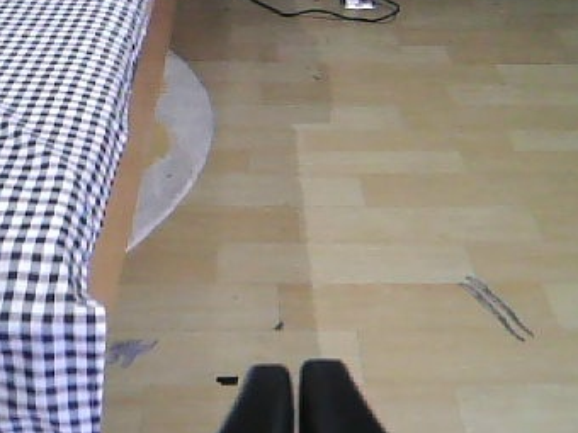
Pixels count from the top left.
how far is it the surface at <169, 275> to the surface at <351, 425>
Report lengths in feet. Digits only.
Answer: 4.4
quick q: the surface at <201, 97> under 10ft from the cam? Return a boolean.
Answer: True
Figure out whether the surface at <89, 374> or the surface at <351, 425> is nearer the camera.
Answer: surface at <351, 425>
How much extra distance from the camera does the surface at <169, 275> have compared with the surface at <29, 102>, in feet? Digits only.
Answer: 1.1
